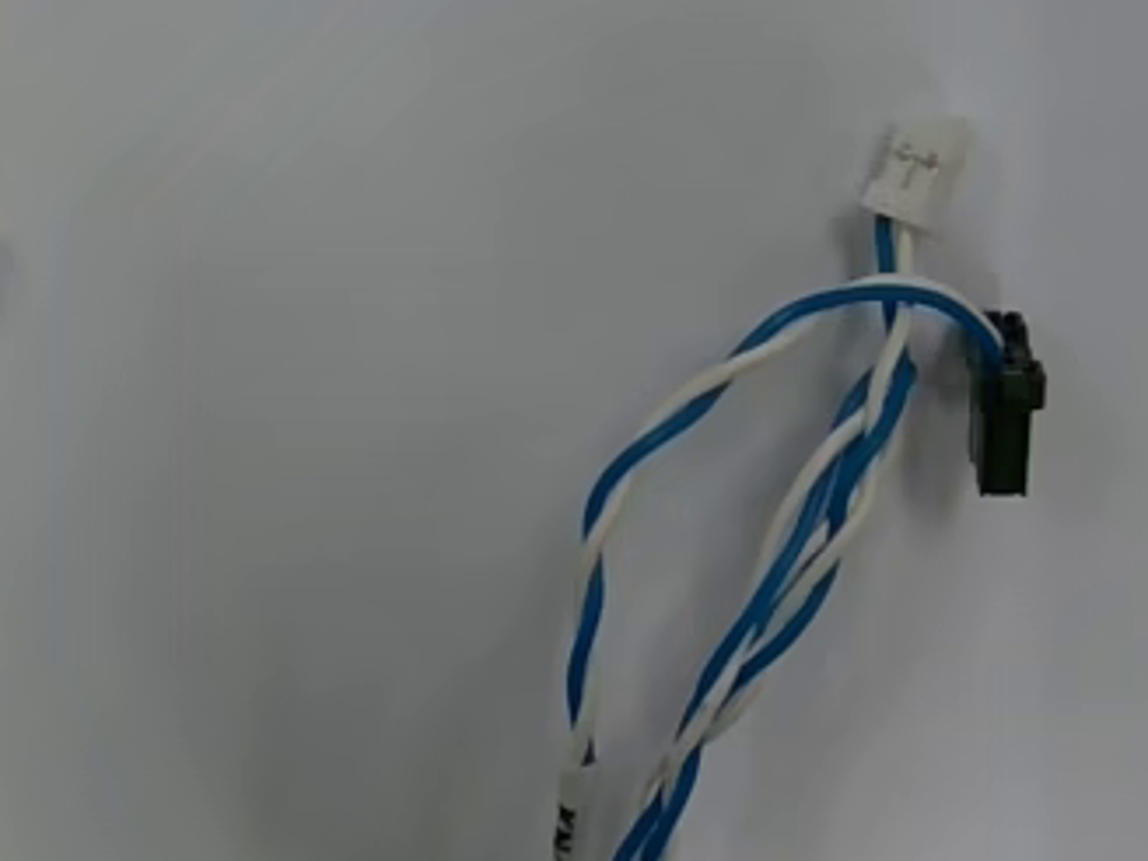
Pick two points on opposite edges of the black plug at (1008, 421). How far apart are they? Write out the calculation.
Real size ≈ 1.3 cm
Edges: (1008, 313), (1008, 495)
Size in the image = 495 - 313 = 182 px
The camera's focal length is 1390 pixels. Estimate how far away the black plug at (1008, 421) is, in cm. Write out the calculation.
Depth = focal length * real size / size in the image = 1390 * 1.3 / 182 = 9.9 cm
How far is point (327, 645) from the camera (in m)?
0.106
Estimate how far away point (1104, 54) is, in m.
0.098
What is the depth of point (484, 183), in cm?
9.8
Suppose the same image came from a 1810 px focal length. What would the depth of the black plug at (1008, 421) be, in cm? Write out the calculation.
Depth = focal length * real size / size in the image = 1810 * 1.3 / 182 = 12.9 cm
